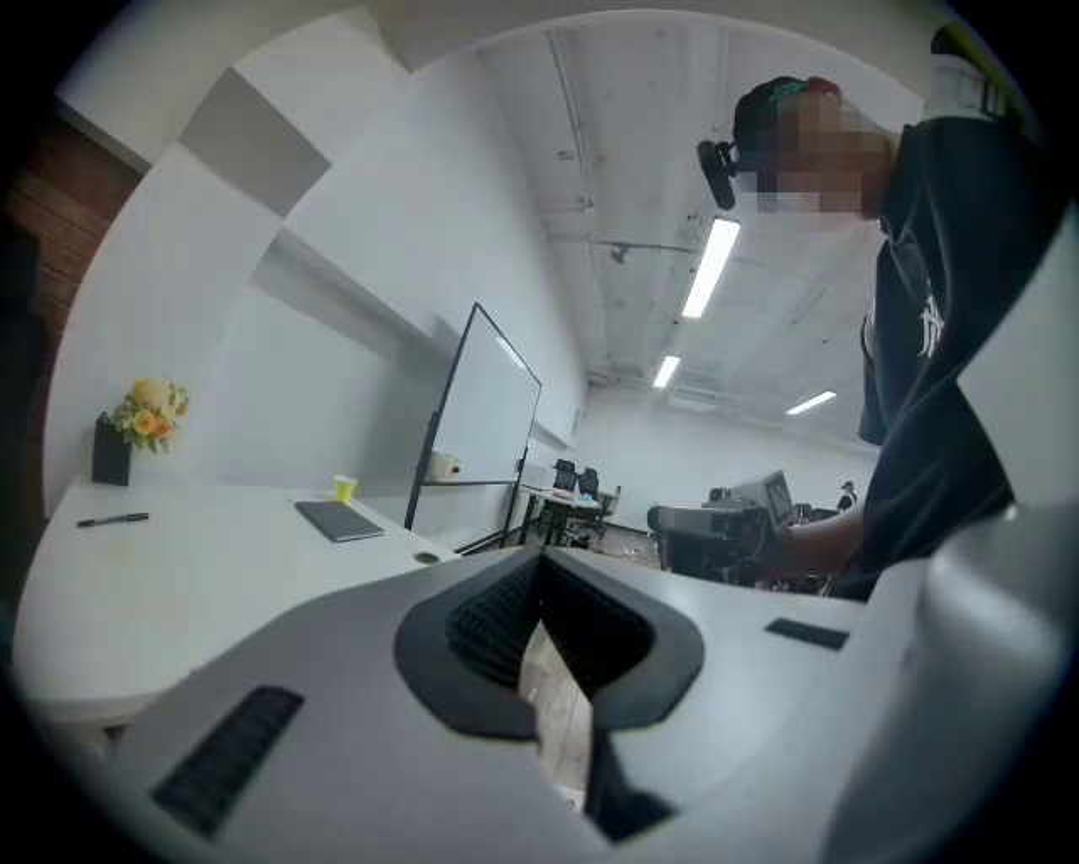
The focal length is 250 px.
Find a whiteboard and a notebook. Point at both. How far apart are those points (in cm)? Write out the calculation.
Whiteboard: at (493, 392), depth ≈ 147.9 cm
Notebook: at (331, 517), depth ≈ 52.6 cm
Difference in the image plane ≈ 50.7 cm
Depth difference = 147.9 - 52.6 = 95.3 cm
Distance = √(difference in the image plane² + depth difference²) = √(50.7² + 95.3²) = 107.9 cm
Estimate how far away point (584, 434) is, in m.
5.29
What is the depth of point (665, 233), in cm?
182.9
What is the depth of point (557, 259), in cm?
246.1
